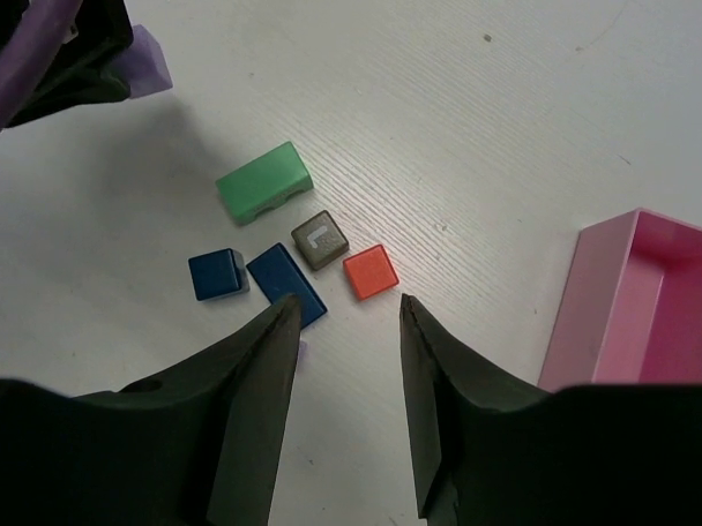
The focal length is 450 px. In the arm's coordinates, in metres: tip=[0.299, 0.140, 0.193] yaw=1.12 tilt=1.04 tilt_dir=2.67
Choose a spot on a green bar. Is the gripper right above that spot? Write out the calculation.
Green bar: pixel (256, 188)
Going straight down, the gripper lands at: (351, 315)
Error right in the image ≈ -0.065 m
Error up in the image ≈ 0.084 m
Image right, in the arm's axes = (cos(yaw), sin(yaw)) = (cos(1.12), sin(1.12)) = (0.436, 0.900)
Image up, in the arm's axes = (-sin(yaw), cos(yaw)) = (-0.900, 0.436)
Move = error right × image right + error up × image up = -0.065 × (0.436, 0.900) + 0.084 × (-0.900, 0.436) = (-0.104, -0.022) m
New position = tip + move = (0.299, 0.140) + (-0.104, -0.022) = (0.195, 0.118) m
Length of the move = √((-0.104)² + (-0.022)²) = 0.106 m
Lined up (within 0.02 m)? 0.106 ≥ 0.02, so no
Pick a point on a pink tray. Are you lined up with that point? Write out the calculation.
Pink tray: pixel (647, 312)
Going straight down, the gripper lands at: (351, 315)
Error right in the image ≈ 0.220 m
Error up in the image ≈ 0.005 m
Image right, in the arm's axes = (cos(yaw), sin(yaw)) = (cos(1.12), sin(1.12)) = (0.436, 0.900)
Image up, in the arm's axes = (-sin(yaw), cos(yaw)) = (-0.900, 0.436)
Move = error right × image right + error up × image up = 0.220 × (0.436, 0.900) + 0.005 × (-0.900, 0.436) = (0.091, 0.200) m
New position = tip + move = (0.299, 0.140) + (0.091, 0.200) = (0.390, 0.340) m
Length of the move = √(0.091² + 0.200²) = 0.220 m
Lined up (within 0.02 m)? 0.220 ≥ 0.02, so no
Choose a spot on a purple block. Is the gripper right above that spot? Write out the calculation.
Purple block: pixel (141, 65)
Going straight down, the gripper lands at: (351, 315)
Error right in the image ≈ -0.125 m
Error up in the image ≈ 0.142 m
Image right, in the arm's axes = (cos(yaw), sin(yaw)) = (cos(1.12), sin(1.12)) = (0.436, 0.900)
Image up, in the arm's axes = (-sin(yaw), cos(yaw)) = (-0.900, 0.436)
Move = error right × image right + error up × image up = -0.125 × (0.436, 0.900) + 0.142 × (-0.900, 0.436) = (-0.182, -0.051) m
New position = tip + move = (0.299, 0.140) + (-0.182, -0.051) = (0.117, 0.089) m
Length of the move = √((-0.182)² + (-0.051)²) = 0.189 m
Lined up (within 0.02 m)? 0.189 ≥ 0.02, so no
